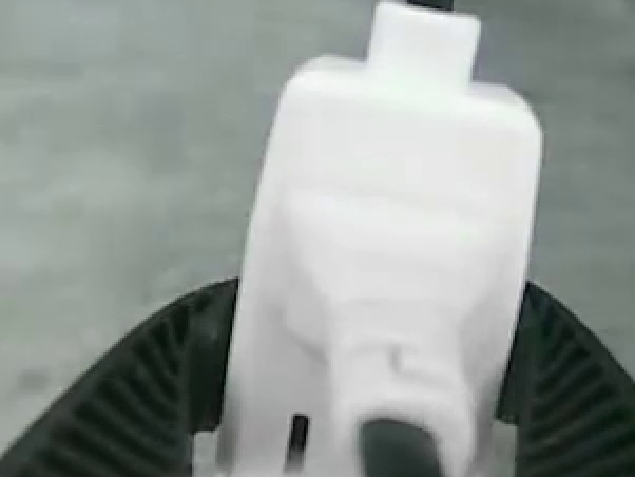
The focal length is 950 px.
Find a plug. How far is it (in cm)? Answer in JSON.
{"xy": [385, 258], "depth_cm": 11.6}
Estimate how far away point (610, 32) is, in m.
0.19
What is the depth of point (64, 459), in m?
0.09
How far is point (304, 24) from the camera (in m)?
0.19
